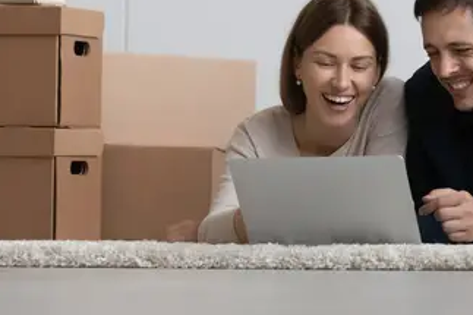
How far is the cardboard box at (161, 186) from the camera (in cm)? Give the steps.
Edges: (102, 188), (217, 188)
Real span ~ 25.2 cm
Span in pixels = 217 - 102 = 115 px
Focal length ~ 1530 px
Distance from the camera = focal length * real span / span in pixels = 1530 * 25.2 / 115 = 335.3 cm
